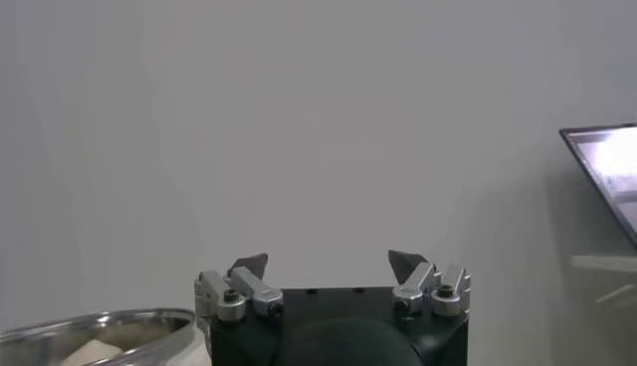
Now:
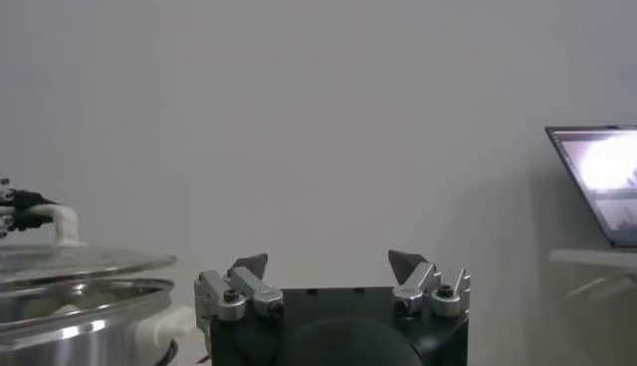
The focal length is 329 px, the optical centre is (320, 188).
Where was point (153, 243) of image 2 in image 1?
[171, 267]
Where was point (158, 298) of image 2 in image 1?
[183, 335]
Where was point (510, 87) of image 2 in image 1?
[520, 91]
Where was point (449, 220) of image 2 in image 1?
[465, 229]
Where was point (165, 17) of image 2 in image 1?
[172, 43]
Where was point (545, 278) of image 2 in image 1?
[568, 284]
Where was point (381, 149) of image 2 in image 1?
[393, 162]
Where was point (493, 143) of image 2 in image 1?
[506, 149]
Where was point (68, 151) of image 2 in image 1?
[84, 180]
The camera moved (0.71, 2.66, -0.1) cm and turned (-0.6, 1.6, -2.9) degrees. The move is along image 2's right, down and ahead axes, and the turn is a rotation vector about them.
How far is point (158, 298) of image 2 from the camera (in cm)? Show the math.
Match in image 1: (183, 335)
Lens distortion: small
Corrected for the turn = (183, 335) rotated by (0.6, -1.6, 2.9) degrees = (165, 325)
Shift in y = 325 - 298 = 27 px
Pixels from centre = 325 - 188 = 137 px
Depth = (focal length × move down - pixels from centre × move ahead) / shift = (329 × 2.66 - 137 × (-0.1)) / 27 = (875.14 - (-13.7)) / 27 = 888.84 / 27 = 32.9 cm
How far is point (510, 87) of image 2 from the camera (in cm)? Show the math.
Match in image 1: (520, 91)
Lens distortion: small
Corrected for the turn = (520, 91) rotated by (0.6, -1.6, 2.9) degrees = (513, 99)
Shift in y = 99 - 87 = 12 px
Pixels from centre = 99 - 188 = -89 px
Depth = (focal length × move down - pixels from centre × move ahead) / shift = (329 × 2.66 - (-89) × (-0.1)) / 12 = (875.14 - 8.9) / 12 = 866.24 / 12 = 72.2 cm
